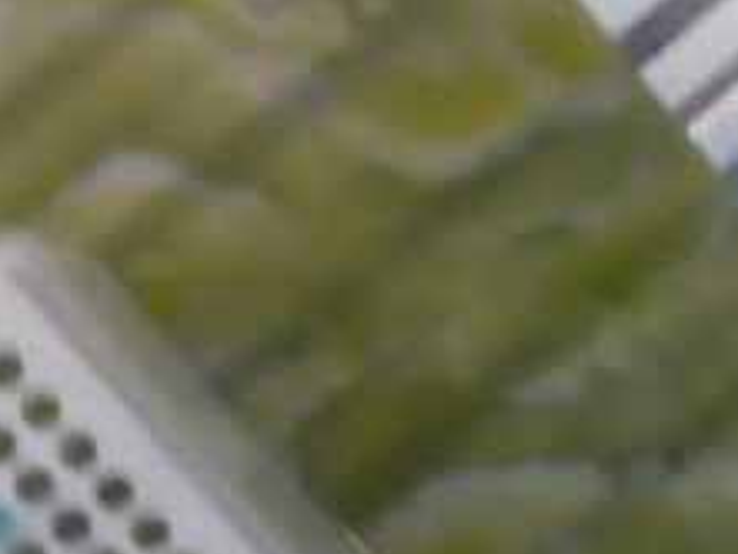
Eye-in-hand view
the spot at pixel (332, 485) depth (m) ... 0.355
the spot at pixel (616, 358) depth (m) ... 0.347
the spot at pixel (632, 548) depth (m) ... 0.344
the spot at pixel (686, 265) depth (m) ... 0.346
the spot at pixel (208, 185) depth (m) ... 0.363
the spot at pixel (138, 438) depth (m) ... 0.305
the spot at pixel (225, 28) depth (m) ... 0.364
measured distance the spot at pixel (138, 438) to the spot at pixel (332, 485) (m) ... 0.064
